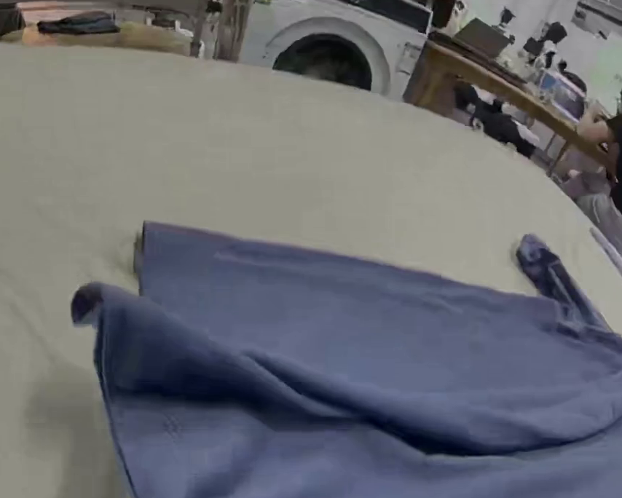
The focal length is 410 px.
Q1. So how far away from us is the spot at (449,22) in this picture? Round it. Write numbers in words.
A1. One hundred ninety-eight centimetres.

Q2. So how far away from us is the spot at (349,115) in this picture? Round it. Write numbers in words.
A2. Seventy-five centimetres.

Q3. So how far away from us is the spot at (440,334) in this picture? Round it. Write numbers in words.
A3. Thirty-one centimetres.

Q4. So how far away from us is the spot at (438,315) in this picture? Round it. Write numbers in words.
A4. Thirty-three centimetres.

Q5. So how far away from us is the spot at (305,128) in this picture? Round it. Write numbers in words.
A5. Sixty centimetres.

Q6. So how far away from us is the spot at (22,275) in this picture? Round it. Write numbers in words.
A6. Twenty-two centimetres.

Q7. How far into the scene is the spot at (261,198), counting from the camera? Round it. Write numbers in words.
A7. Thirty-nine centimetres.

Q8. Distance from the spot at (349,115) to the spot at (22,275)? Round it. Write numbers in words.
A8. Sixty-five centimetres.

